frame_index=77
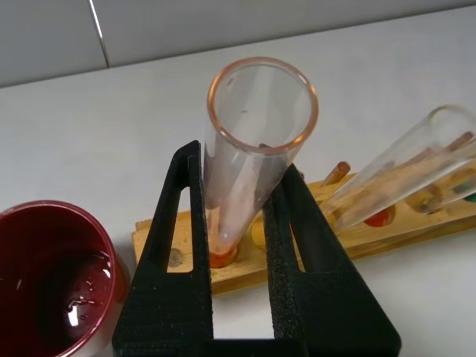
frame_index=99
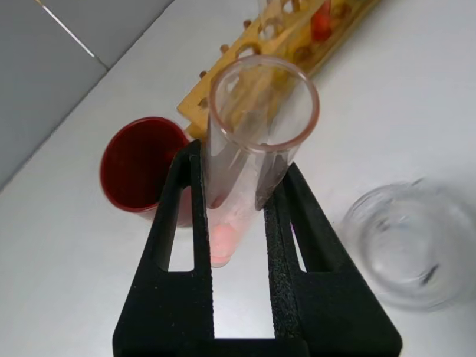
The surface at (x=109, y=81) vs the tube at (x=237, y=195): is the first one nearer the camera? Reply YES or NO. NO.
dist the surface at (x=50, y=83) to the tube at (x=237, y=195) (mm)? Approximately 397 mm.
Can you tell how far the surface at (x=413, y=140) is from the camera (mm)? Approximately 343 mm.
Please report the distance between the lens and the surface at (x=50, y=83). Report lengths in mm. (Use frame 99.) Approximately 419 mm.
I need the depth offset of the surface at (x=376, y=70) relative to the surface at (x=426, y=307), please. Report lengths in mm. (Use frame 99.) Approximately 72 mm.
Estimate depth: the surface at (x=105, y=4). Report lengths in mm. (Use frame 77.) Approximately 284 mm.
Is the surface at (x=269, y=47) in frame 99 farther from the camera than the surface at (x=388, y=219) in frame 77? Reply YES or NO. YES.
